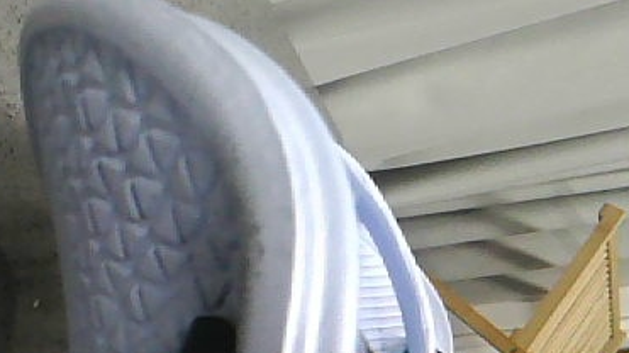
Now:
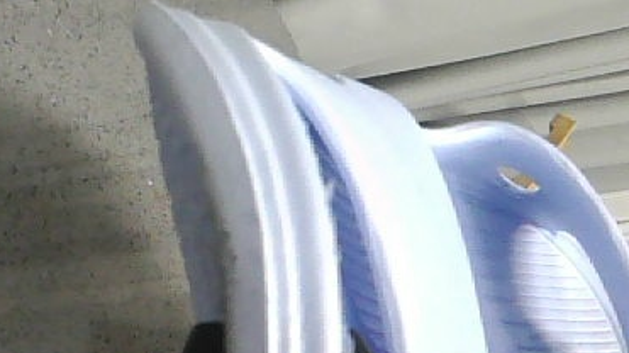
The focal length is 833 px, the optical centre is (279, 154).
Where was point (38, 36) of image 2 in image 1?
hidden
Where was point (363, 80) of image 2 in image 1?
[405, 169]
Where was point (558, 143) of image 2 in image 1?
[609, 231]
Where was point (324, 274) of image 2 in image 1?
moved
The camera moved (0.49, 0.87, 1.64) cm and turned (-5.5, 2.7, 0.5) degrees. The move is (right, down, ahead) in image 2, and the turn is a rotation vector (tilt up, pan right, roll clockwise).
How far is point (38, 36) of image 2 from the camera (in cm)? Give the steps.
Match in image 1: hidden, so can't triangulate
Depth ≈ 36.6 cm
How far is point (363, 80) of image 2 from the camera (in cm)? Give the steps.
Match in image 1: (405, 169)
Lens distortion: small
Corrected for the turn = (405, 169) rotated by (5.5, -2.7, -0.5) degrees = (365, 88)
Disparity in y = 88 - 80 = 8 px, too small to triangulate
Depth ≈ 97.7 cm
